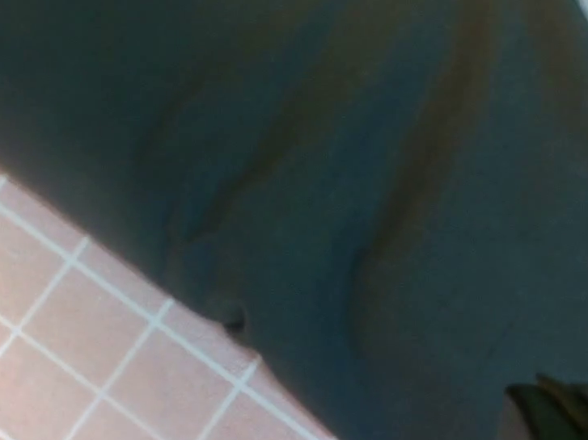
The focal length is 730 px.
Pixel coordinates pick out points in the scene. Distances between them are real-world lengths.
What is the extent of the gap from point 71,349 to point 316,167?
0.133 metres

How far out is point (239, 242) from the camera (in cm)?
31.9

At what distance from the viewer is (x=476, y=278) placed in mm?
315

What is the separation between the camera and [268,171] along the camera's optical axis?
323 mm

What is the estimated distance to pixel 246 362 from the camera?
0.314 metres

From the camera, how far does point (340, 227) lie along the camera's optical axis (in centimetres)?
32.0

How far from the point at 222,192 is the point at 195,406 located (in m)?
0.094

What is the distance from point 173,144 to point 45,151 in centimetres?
5.7

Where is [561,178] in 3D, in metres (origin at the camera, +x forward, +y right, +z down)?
(0.318, 0.115, -0.018)

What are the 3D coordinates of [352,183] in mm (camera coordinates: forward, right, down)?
(322, 25, -16)

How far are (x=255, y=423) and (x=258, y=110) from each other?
0.137 metres

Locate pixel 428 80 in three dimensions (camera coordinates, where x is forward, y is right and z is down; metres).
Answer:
(0.325, 0.059, -0.061)

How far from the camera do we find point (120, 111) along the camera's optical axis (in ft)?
1.072

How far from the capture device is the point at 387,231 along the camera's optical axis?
0.319 metres

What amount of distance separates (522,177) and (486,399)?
96mm

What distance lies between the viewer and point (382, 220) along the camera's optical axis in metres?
0.319

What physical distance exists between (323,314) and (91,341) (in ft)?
0.333

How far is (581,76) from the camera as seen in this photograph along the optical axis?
0.320 metres
